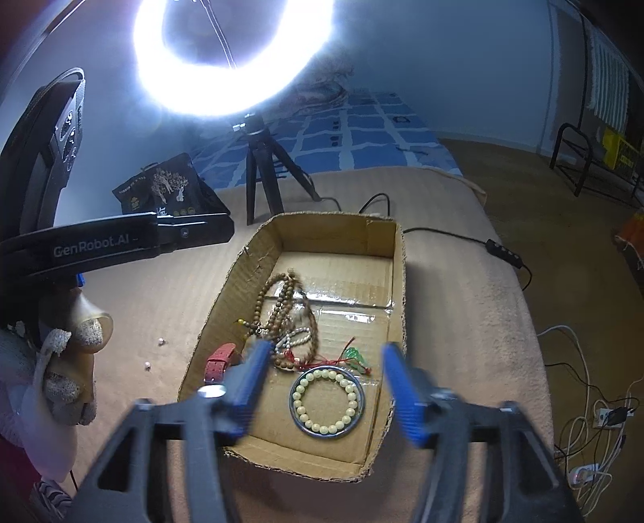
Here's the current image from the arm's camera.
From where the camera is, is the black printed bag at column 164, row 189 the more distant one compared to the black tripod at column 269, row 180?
yes
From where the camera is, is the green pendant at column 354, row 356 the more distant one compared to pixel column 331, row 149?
no
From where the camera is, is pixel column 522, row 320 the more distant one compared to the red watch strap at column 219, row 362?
yes
